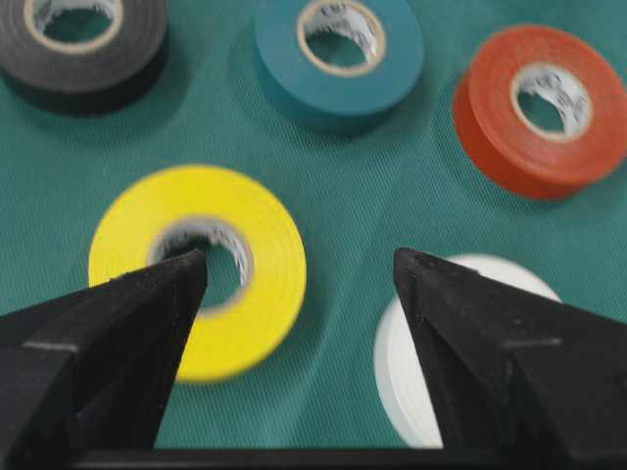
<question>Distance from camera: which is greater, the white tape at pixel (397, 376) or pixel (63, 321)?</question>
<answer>white tape at pixel (397, 376)</answer>
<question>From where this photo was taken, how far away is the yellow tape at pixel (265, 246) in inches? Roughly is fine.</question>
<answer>9</answer>
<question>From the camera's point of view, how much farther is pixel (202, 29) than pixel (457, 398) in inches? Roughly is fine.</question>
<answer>6</answer>
